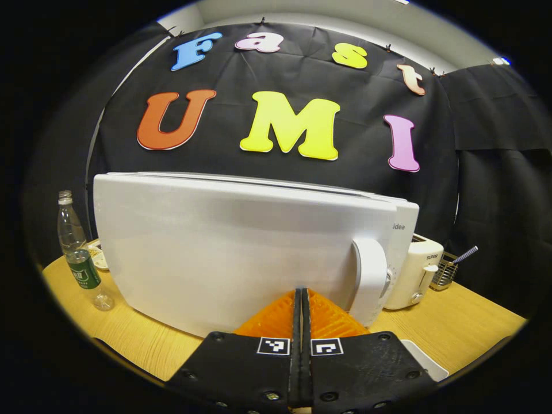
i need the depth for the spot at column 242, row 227 About 128 mm from the camera.
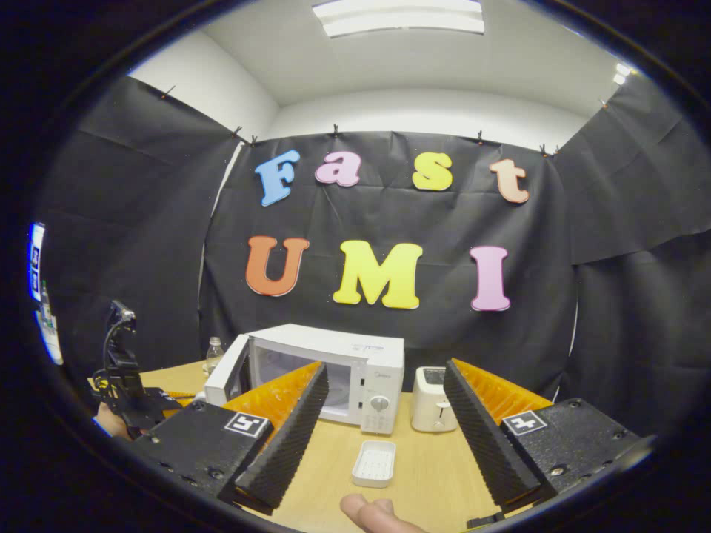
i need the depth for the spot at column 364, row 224 About 1101 mm from the camera.
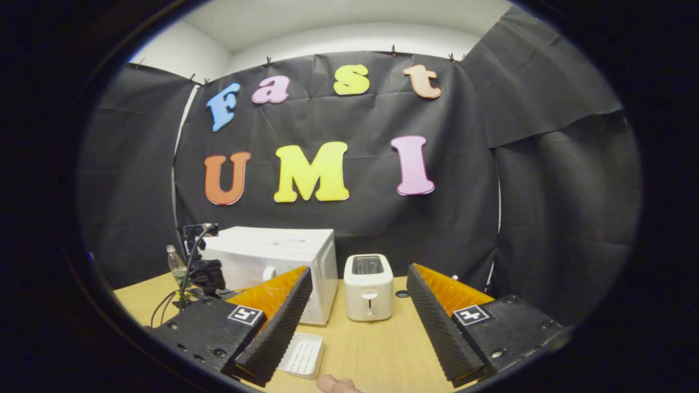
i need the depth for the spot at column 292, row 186 About 907 mm from the camera.
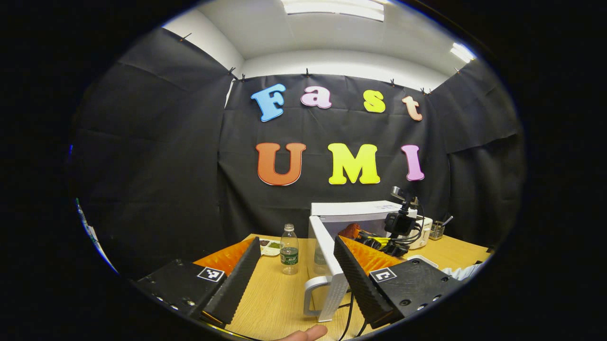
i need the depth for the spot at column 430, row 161 About 840 mm from the camera.
